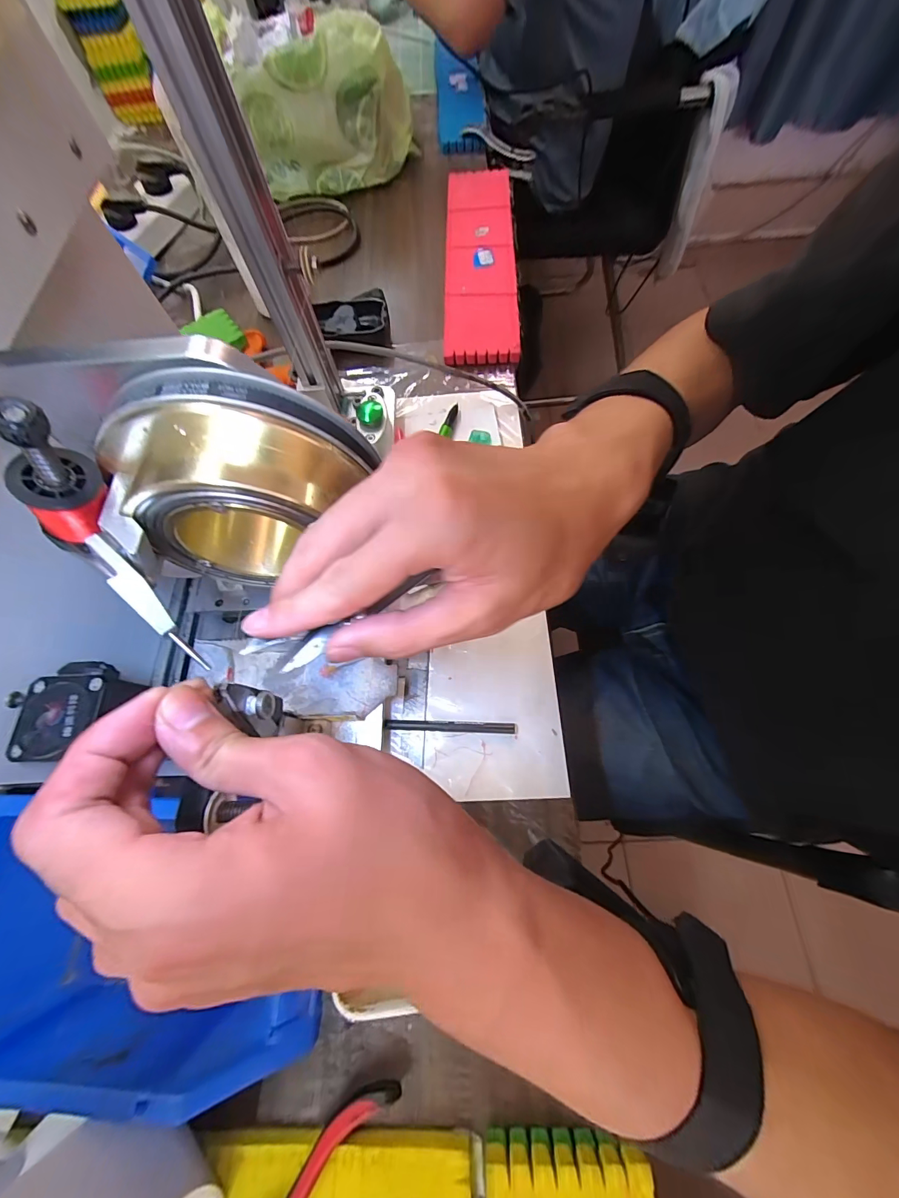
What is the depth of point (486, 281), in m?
0.47
